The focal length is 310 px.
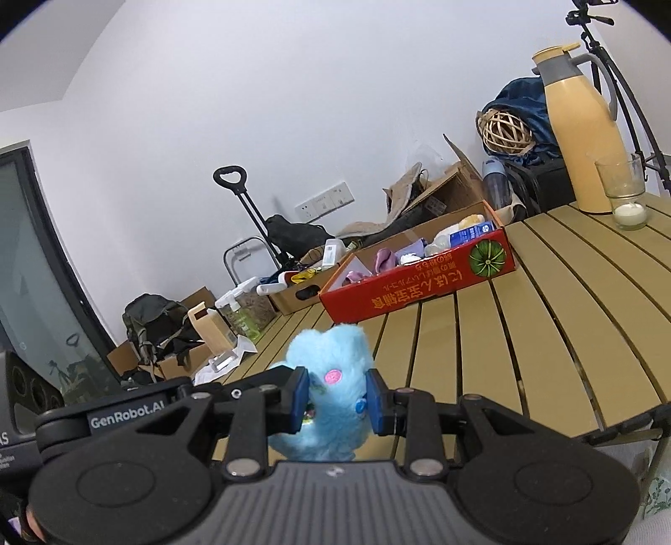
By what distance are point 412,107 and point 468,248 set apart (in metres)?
0.87

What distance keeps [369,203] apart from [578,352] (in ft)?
3.59

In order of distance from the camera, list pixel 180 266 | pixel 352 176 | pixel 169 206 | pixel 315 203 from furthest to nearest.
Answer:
pixel 180 266 > pixel 169 206 > pixel 315 203 > pixel 352 176

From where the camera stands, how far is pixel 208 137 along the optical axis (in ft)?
4.09

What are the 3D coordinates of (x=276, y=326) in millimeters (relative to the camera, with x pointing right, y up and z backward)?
(-150, -57, -767)

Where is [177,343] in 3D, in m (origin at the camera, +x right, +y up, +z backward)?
(-0.612, -0.152, -1.088)

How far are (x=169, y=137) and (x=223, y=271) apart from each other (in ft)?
2.62

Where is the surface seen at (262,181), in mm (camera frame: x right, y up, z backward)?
(-329, 544, -1295)

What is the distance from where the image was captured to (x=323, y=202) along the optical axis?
126.7 cm

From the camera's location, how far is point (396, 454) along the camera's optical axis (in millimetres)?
241

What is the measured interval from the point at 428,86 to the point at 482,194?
1.827ft

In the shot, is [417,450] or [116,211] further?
[116,211]

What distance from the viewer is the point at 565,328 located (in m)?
0.25

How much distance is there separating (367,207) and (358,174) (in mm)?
143

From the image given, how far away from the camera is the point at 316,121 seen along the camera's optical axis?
110.5 cm

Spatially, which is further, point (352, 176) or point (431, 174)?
point (352, 176)

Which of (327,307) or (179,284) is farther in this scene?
(179,284)

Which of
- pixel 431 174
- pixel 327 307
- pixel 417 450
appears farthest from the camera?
pixel 431 174

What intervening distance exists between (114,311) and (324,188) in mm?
1511

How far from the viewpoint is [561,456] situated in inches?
1.99

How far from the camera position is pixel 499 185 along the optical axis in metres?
0.67

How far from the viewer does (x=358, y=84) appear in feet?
3.25

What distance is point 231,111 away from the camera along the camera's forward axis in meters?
1.16
